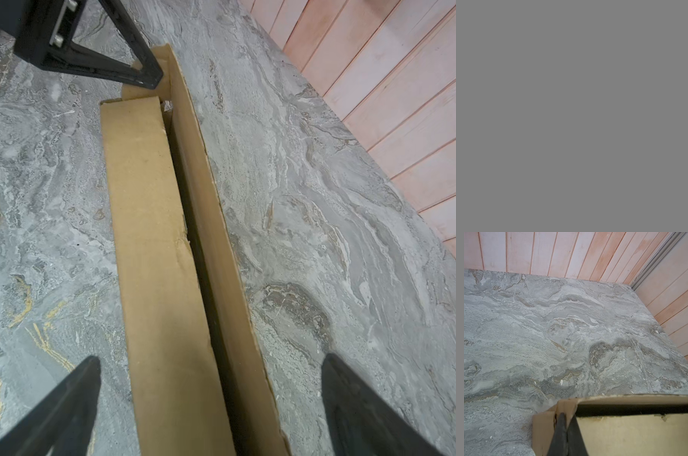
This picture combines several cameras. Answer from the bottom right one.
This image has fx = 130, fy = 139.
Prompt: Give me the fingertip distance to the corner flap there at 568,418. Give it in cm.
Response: The corner flap there at 568,418 sits 1.2 cm from the gripper's fingertips.

